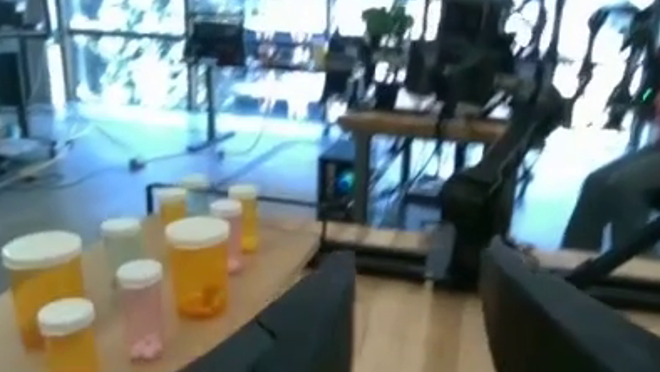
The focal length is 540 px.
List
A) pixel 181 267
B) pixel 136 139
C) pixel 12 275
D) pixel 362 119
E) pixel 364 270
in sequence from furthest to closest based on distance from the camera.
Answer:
pixel 136 139 → pixel 362 119 → pixel 364 270 → pixel 181 267 → pixel 12 275

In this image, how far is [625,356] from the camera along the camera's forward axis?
6.1 cm

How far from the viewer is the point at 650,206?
223.7 cm

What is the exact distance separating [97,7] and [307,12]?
1880 millimetres

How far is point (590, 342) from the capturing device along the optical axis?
65 mm

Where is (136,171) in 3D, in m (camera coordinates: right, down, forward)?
(-1.376, -0.104, 3.981)

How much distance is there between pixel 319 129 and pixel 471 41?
409.2 cm

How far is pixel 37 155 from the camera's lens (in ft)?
13.22

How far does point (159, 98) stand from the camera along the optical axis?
194.14 inches

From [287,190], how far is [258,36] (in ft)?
5.37

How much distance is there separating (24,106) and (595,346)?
4.94 meters

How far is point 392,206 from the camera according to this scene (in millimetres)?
3052

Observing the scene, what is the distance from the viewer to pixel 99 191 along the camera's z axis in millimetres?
3594

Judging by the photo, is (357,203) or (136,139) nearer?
(357,203)

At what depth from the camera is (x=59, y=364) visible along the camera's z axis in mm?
299

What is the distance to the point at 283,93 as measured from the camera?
15.259ft

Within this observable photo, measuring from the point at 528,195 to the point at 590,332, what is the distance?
3711 millimetres

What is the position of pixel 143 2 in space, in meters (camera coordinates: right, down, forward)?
(-1.595, -1.578, 4.745)

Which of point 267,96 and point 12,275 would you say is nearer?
point 12,275

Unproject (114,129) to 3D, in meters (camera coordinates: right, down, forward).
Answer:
(-1.847, -0.487, 4.804)

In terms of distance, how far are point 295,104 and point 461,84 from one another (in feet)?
13.68

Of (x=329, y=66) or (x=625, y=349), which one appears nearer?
(x=625, y=349)

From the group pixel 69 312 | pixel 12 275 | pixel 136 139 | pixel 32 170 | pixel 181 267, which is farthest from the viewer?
pixel 136 139
